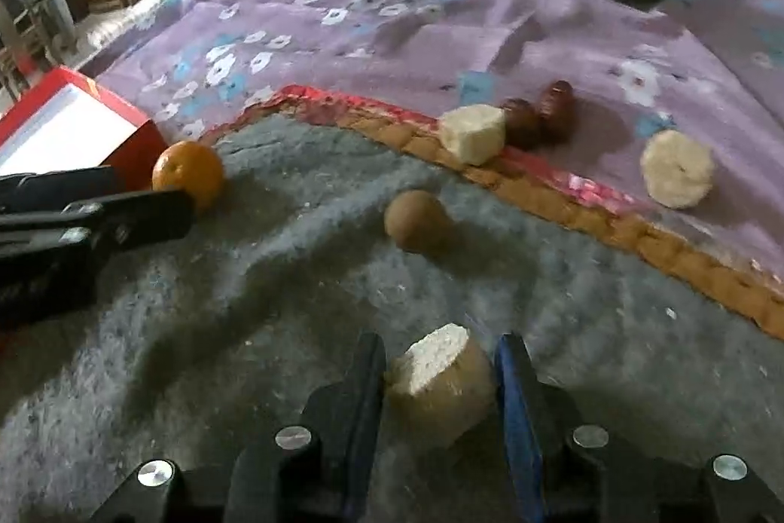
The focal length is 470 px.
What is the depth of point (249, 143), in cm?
20.7
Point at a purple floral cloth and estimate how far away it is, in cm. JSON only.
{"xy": [759, 58], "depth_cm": 22.8}
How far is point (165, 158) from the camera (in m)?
0.176
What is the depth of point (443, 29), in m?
0.267
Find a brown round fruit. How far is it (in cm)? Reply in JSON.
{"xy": [416, 218], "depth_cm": 14.7}
